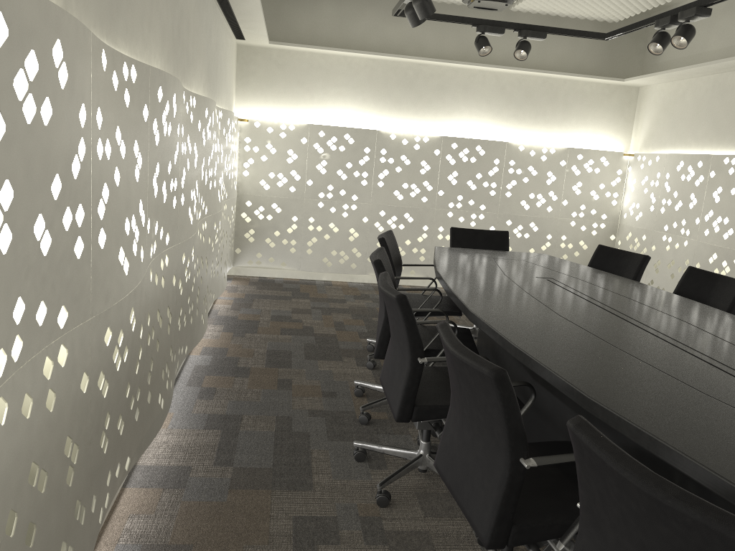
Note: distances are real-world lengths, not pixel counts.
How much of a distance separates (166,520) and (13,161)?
1388 mm

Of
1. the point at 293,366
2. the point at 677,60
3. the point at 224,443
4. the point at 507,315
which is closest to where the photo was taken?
the point at 507,315

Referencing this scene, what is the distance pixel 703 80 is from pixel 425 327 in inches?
139

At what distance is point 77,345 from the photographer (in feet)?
4.76

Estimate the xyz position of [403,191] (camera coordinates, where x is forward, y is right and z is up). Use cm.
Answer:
(573, 33, 76)

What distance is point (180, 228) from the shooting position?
106 inches

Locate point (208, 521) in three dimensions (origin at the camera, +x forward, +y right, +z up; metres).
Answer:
(2.04, -0.51, -0.79)

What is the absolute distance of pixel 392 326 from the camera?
227 centimetres

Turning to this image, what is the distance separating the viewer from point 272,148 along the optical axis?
5.54 m

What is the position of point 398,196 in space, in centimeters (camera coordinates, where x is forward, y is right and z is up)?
(573, 27, 71)

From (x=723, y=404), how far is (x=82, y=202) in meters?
1.61

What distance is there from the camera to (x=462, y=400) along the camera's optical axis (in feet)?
5.38

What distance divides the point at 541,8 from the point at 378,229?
2293 mm

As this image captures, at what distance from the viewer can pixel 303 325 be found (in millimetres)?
4394

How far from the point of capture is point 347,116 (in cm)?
569

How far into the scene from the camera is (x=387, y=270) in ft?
10.0

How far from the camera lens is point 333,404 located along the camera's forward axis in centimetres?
307

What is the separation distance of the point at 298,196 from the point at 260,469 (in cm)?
355

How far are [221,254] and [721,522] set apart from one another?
159 inches

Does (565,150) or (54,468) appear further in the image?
(565,150)

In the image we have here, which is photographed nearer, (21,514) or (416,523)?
(21,514)

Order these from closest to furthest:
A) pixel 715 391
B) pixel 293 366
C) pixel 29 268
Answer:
1. pixel 29 268
2. pixel 715 391
3. pixel 293 366

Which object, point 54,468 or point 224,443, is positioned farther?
point 224,443
